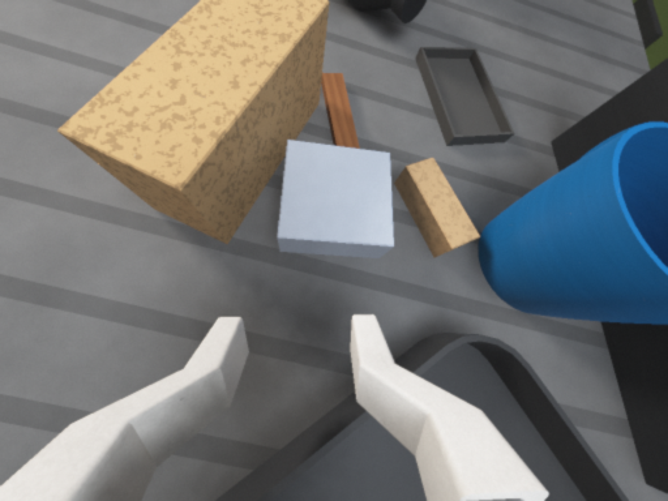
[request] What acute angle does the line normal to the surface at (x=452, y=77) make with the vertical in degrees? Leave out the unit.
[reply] 0
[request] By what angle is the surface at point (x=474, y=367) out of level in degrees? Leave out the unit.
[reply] 0
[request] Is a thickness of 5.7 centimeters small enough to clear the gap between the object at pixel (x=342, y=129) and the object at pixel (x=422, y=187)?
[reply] No
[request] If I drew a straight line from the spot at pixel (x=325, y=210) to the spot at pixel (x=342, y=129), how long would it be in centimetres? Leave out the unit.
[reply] 7.9
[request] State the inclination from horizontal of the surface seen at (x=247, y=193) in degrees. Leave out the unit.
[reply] 90
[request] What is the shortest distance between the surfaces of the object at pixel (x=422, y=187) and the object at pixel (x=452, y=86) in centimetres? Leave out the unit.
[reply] 4.1
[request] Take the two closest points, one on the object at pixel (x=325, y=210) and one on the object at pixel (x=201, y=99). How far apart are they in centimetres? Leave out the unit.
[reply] 0.6
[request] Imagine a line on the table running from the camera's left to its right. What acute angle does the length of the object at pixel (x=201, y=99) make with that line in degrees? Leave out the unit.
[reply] 65
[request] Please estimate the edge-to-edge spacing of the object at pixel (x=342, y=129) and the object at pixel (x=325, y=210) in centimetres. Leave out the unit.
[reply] 1.0
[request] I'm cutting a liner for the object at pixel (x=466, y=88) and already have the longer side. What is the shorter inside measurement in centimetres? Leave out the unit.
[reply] 5.2
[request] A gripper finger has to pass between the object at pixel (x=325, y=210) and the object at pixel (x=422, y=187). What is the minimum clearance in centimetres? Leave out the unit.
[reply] 1.3
